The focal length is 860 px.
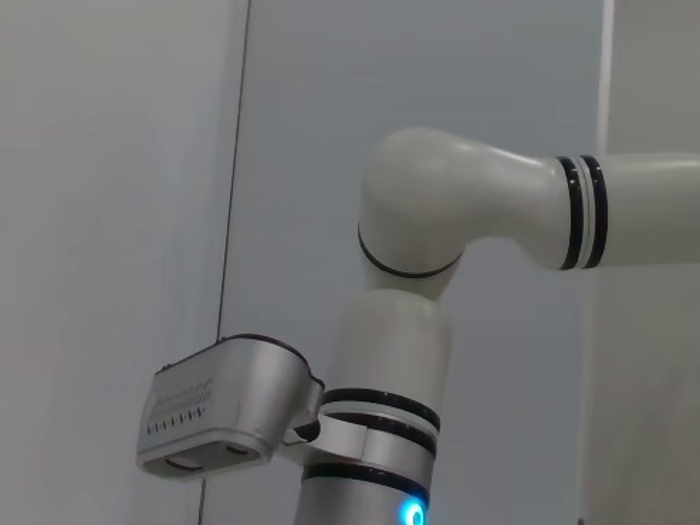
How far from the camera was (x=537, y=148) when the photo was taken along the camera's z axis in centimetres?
90.6

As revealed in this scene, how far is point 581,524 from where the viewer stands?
32.37 inches

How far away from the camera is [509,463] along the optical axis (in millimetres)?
851

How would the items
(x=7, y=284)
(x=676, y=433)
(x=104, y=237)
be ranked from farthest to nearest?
(x=676, y=433), (x=104, y=237), (x=7, y=284)

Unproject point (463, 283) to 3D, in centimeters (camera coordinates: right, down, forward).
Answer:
(11.7, 2.1, 89.7)

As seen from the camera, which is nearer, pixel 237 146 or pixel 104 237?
pixel 104 237

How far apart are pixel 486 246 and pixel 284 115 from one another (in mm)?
282

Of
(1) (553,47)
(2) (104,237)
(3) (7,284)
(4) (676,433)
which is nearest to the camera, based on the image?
(3) (7,284)

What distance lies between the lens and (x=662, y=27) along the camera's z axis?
174.7 cm

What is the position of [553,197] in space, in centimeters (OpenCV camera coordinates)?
(11.8, -3.8, 51.1)

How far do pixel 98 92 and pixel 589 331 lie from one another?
51.3 centimetres

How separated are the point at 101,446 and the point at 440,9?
22.87 inches

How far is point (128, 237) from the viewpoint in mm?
806

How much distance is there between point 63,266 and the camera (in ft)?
2.34

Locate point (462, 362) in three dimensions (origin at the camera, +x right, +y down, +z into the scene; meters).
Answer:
(0.114, 0.103, 0.885)

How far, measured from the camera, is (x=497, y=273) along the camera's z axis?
89.2 cm

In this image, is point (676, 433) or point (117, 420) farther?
point (676, 433)

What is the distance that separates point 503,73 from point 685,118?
0.91 metres

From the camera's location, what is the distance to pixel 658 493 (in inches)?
64.47

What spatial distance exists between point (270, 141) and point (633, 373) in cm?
98.7

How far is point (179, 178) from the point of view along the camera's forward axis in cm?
89.4

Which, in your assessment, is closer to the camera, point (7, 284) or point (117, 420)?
point (7, 284)

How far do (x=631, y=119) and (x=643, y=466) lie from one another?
26.26 inches
